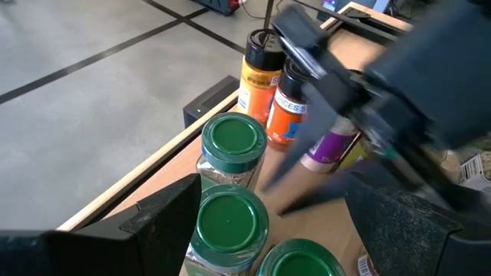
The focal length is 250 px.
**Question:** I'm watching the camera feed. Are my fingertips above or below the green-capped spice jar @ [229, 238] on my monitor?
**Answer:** above

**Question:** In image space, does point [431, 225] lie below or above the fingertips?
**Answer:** below

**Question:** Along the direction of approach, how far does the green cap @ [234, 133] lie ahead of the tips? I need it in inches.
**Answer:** 2.4 inches

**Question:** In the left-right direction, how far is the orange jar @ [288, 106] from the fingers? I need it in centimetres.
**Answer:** right by 3.0 centimetres

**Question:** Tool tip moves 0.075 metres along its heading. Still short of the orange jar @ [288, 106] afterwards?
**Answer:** yes

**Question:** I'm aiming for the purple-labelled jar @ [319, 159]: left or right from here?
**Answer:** right

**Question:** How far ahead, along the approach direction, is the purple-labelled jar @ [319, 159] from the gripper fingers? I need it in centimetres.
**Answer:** 14.5 centimetres

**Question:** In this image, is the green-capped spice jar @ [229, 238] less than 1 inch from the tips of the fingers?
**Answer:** no

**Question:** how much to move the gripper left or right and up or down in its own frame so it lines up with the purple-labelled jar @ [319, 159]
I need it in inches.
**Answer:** right by 2.6 inches; down by 2.2 inches

